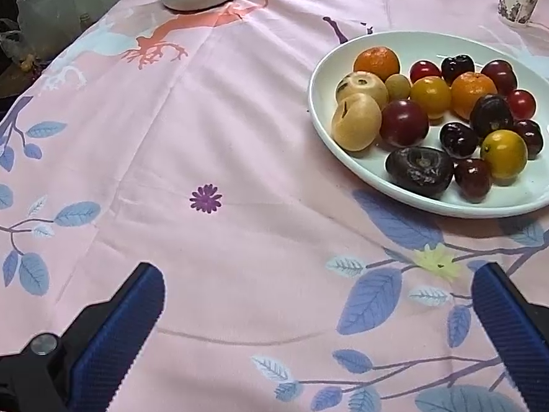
Query: Looking from the camera, where would a wedge on the dark red plum stop it from drifting sideways into the yellow-orange fruit located at <504, 153>, left or right?
Result: right
Query: Is the yellow-orange fruit located at <504, 153> neither left of the centre nor in the exact middle of the photo?
Result: yes
Query: Placing a thin print of this photo face down on a lightbox and looking down through the paper, which side would the dark red plum appear on: left or right?
Result: left
Query: If the orange tangerine located at <378, 62> tows the small dark cherry located at <472, 177> behind it, which way is the pair heading in the image, right or left?
Result: left
